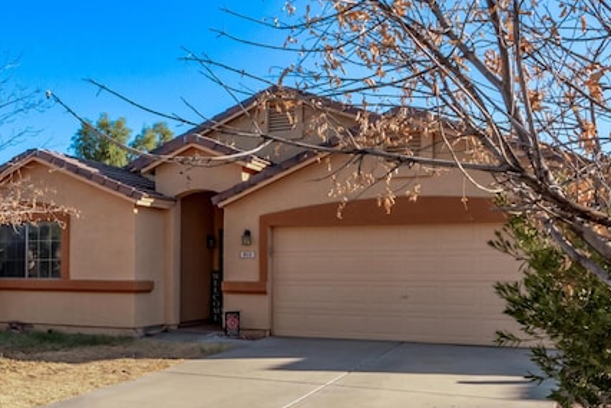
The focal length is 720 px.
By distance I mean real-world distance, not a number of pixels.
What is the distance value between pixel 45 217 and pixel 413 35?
13005mm

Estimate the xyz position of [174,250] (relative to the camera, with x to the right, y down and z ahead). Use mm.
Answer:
(-2847, 1012, 15493)

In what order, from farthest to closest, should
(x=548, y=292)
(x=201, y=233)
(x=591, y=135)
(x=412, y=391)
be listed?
(x=201, y=233)
(x=412, y=391)
(x=548, y=292)
(x=591, y=135)

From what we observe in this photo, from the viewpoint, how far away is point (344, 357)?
1142cm

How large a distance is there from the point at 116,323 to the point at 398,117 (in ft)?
35.4

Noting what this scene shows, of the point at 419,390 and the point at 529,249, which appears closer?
the point at 529,249

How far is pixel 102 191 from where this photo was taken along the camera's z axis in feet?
48.5

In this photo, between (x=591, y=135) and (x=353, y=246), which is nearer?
(x=591, y=135)

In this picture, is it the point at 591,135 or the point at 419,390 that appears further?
the point at 419,390

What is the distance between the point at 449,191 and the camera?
13006 millimetres

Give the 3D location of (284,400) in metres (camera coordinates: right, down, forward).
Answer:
(-0.24, 2.24, 8.22)

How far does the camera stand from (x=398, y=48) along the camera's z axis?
4.43m

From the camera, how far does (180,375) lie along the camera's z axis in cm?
980

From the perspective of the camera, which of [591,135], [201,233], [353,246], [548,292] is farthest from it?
[201,233]

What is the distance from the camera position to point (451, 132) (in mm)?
5049

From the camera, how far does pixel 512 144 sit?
159 inches

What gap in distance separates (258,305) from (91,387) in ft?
18.3

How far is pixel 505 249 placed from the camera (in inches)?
241

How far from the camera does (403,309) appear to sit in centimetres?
1336

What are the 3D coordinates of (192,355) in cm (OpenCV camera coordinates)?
(-184, 248, 1169)

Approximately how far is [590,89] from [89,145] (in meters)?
35.4

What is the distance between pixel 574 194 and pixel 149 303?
40.2 feet

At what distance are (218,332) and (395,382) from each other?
19.9 feet
